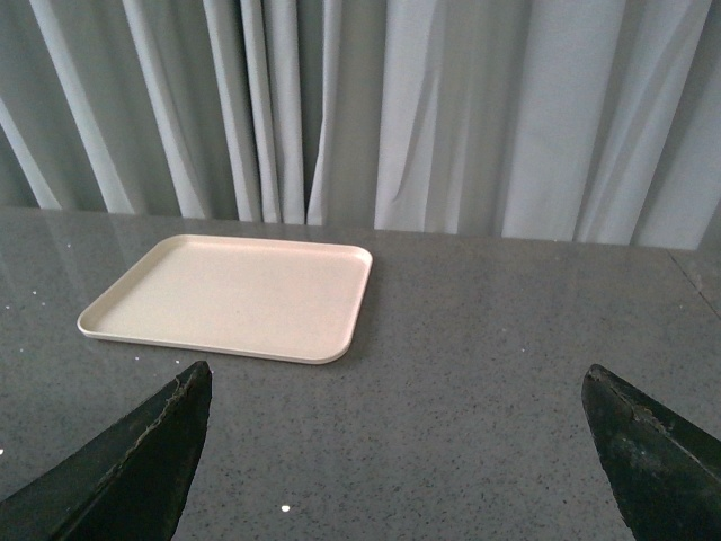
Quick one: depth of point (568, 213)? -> 24.2 inches, roughly.
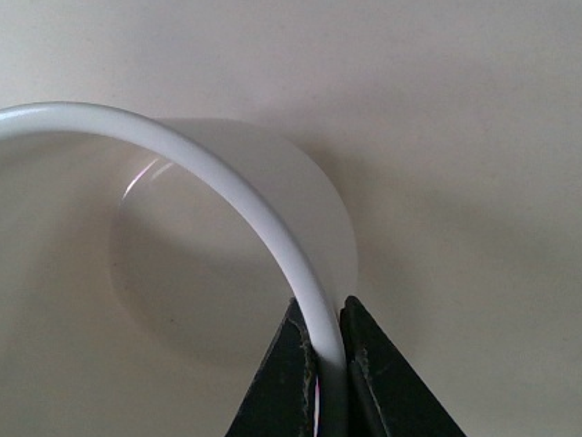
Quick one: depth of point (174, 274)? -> 7.1 inches, roughly.
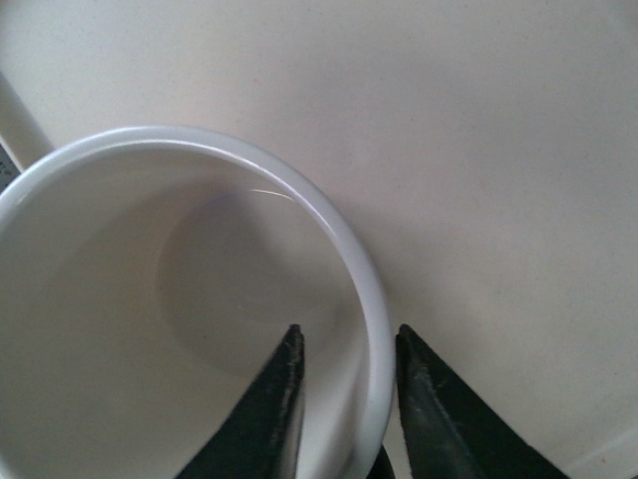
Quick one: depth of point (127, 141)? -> 3.3 inches, roughly.
